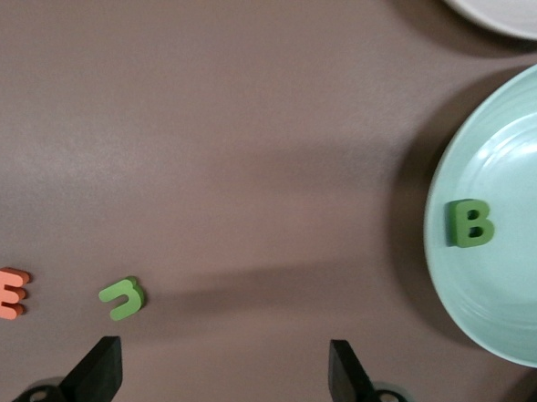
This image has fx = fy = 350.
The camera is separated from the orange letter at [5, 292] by 227 mm.
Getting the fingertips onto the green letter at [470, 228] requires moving 158 mm right, 52 mm up and 74 mm forward.
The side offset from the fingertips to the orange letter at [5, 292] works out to 148 mm left.
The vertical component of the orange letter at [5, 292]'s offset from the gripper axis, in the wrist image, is 12 mm up.
